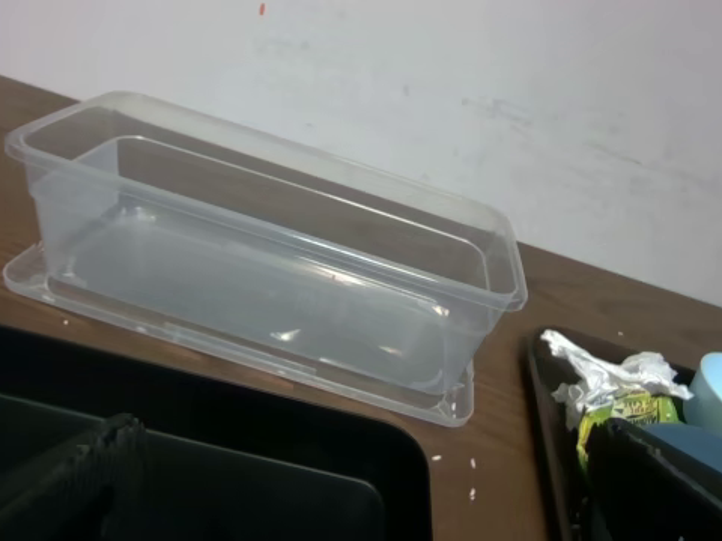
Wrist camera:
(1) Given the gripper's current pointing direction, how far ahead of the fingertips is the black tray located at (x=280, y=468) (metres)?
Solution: 0.120m.
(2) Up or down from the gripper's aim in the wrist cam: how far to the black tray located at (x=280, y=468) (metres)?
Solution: 0.140m down.
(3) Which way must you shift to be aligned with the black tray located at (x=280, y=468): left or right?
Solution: Left.
